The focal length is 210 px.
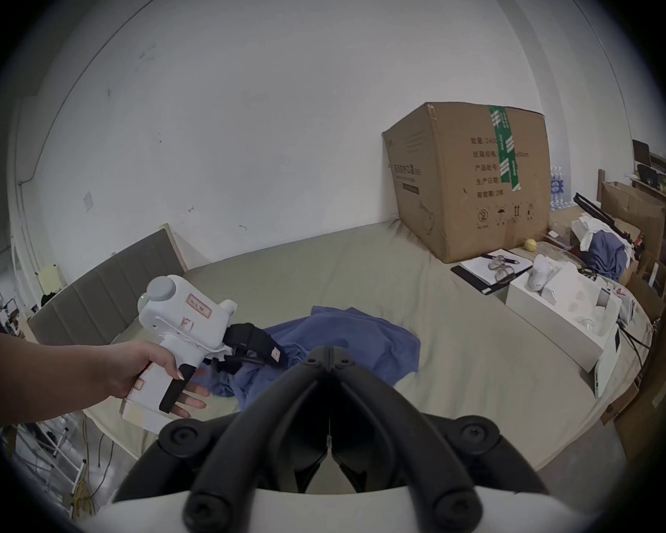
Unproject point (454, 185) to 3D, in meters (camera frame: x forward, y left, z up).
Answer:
(0.515, -0.353, 0.231)

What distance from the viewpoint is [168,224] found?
3.842 ft

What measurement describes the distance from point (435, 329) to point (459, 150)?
19.11 inches

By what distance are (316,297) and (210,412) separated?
427 mm

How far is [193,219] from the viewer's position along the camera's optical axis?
46.01 inches

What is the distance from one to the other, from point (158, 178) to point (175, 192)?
0.650ft

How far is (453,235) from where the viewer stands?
1.916 feet

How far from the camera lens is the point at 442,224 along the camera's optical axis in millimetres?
586

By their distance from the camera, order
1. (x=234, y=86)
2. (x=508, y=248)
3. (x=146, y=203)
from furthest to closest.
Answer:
(x=146, y=203), (x=234, y=86), (x=508, y=248)

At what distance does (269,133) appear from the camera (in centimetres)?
96.5

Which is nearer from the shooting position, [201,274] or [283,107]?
[283,107]

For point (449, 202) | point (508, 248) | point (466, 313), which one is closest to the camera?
point (466, 313)

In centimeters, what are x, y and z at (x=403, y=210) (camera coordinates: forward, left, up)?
(100.9, -36.4, 28.6)

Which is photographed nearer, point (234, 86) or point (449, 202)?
point (449, 202)

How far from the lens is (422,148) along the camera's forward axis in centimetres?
56.3

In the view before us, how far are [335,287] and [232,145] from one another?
100.9 cm

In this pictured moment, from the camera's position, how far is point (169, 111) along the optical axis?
2.702 feet

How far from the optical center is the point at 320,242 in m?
1.07

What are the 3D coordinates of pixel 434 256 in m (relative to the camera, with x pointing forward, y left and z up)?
(0.679, -0.355, 0.033)

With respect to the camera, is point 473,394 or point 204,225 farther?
point 204,225

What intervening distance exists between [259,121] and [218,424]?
127.9 centimetres

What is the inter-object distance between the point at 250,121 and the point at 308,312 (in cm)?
107.8

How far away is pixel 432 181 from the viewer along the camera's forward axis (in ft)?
1.89
